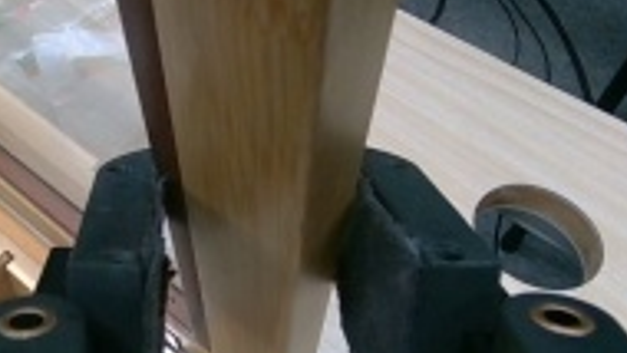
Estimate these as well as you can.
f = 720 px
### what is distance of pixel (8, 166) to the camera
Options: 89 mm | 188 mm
188 mm

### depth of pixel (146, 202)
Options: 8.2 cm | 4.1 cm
8.2 cm

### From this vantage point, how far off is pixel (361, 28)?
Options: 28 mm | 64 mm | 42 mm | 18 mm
64 mm

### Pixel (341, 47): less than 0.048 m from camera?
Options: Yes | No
No

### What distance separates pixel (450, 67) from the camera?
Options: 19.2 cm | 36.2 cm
36.2 cm

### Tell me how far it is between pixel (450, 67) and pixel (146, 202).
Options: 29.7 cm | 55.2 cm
29.7 cm

